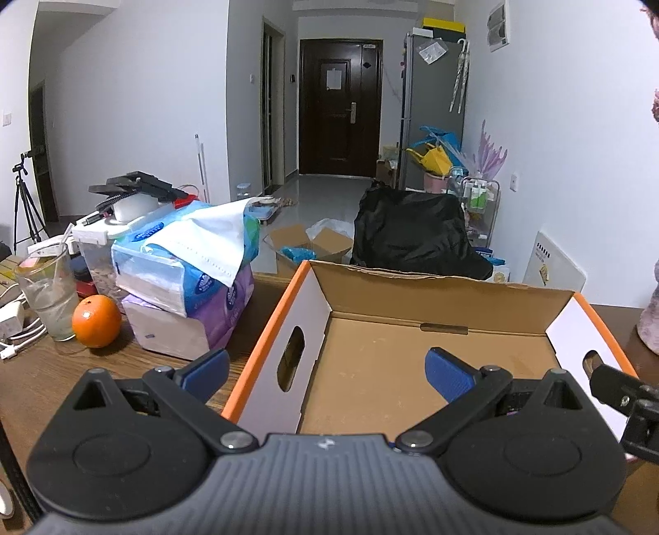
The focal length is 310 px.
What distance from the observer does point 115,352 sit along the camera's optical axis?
275mm

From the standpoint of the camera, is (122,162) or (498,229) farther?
(122,162)

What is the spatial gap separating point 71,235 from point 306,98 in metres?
4.38

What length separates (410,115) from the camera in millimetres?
2349

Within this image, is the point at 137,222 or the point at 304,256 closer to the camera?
the point at 137,222

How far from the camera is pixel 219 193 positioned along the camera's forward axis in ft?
8.06

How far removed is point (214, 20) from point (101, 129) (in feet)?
5.17

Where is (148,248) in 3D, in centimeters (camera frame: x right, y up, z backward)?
(-15.4, 2.2, -23.1)

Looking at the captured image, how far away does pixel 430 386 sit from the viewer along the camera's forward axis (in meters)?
0.26

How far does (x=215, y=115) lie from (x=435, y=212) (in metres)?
1.91

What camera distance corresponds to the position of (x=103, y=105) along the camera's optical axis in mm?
2089

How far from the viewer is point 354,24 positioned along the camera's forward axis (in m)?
3.21

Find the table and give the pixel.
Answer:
[36,370]

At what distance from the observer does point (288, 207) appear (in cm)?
305.1

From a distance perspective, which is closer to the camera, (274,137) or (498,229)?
(498,229)

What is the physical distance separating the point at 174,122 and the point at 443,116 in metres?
2.33

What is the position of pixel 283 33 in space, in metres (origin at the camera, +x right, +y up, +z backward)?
(-0.553, 2.977, -2.923)

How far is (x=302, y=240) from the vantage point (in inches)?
71.12
